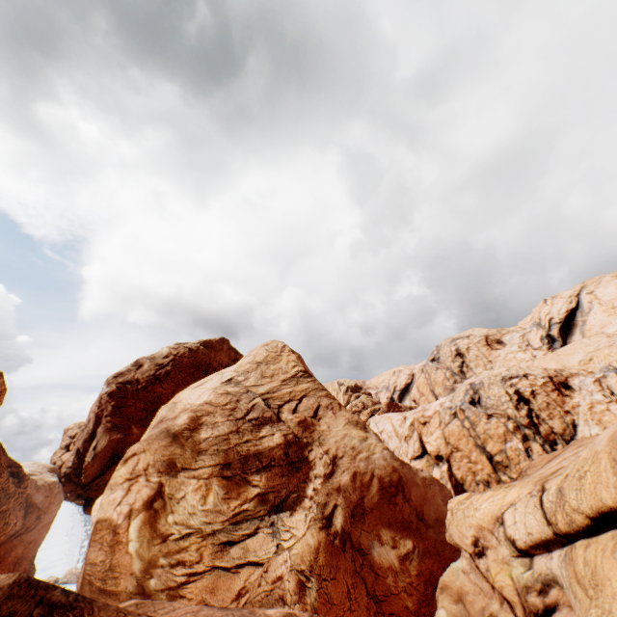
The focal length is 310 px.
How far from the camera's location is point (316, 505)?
2264 cm

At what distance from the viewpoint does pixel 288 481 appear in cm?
2370

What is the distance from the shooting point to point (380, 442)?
26.4 meters

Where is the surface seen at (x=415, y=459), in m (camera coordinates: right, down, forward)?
(16.74, 23.49, 48.03)

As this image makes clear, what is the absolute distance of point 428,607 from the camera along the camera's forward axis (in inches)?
773

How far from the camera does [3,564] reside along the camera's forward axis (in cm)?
2917

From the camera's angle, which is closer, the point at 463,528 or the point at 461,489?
the point at 463,528

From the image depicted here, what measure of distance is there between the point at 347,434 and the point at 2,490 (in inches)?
1195

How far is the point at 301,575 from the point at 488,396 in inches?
1329

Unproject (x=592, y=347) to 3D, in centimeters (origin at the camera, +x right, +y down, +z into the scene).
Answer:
(3914, 538, 4253)

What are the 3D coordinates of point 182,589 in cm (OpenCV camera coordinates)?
(-768, 1717, 1884)

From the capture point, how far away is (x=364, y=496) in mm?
22906

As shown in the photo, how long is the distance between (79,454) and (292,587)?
37.5 m

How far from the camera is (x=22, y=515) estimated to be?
28656mm

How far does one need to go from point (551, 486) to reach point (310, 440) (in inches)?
692

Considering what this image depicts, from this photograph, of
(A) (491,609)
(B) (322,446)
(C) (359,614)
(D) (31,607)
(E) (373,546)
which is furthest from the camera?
(B) (322,446)

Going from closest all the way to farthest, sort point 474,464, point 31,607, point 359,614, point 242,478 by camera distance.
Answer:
point 31,607, point 359,614, point 242,478, point 474,464

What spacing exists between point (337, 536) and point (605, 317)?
2856 inches

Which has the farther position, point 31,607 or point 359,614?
point 359,614

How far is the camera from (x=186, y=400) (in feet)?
95.6

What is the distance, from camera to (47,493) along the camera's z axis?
3491 centimetres

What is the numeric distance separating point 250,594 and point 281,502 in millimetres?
5390

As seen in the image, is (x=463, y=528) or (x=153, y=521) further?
(x=153, y=521)
